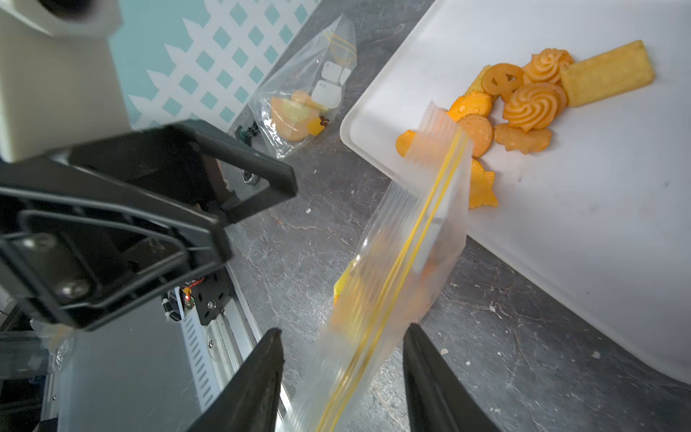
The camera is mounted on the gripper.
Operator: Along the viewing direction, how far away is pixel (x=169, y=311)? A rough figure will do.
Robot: 42 cm.
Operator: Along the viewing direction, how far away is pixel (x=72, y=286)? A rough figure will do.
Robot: 10 cm.
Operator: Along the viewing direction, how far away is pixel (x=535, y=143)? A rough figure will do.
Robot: 22 cm.
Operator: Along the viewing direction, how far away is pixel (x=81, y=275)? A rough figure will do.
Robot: 10 cm.
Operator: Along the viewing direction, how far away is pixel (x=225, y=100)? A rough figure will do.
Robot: 60 cm.
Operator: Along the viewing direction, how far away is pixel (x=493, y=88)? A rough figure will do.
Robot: 25 cm.
